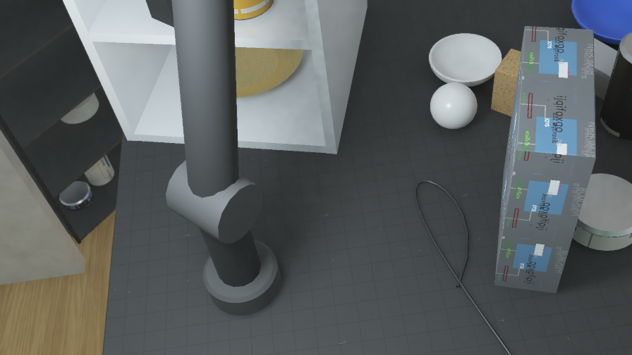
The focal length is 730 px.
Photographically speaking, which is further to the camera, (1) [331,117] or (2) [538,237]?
(1) [331,117]

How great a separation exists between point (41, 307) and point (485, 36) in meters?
1.32

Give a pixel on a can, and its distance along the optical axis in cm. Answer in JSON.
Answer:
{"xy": [605, 214], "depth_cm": 77.1}

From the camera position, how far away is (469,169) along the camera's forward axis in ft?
2.86

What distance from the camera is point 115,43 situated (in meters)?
0.88

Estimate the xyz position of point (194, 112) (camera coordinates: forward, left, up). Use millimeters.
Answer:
(595, 99, 53)

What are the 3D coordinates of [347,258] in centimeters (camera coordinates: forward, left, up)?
(81.3, -3.5, -9.0)

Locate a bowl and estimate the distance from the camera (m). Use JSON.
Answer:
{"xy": [465, 59], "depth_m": 0.984}

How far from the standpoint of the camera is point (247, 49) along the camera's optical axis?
3.361 feet

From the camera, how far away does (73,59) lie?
1815 mm

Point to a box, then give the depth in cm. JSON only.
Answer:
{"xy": [547, 156], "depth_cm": 60.0}

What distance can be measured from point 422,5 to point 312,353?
1.842ft

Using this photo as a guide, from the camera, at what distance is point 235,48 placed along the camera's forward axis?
1029 millimetres

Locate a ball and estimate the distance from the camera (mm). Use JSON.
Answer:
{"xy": [453, 106], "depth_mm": 872}

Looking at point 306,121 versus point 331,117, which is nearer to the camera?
point 331,117

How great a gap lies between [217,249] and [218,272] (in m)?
0.06

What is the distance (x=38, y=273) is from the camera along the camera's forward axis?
184.8 centimetres

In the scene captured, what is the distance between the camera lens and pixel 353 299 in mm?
780

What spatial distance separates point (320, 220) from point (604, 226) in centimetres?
30.7

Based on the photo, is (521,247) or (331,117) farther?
(331,117)

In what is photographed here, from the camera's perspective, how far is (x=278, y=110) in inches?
37.39
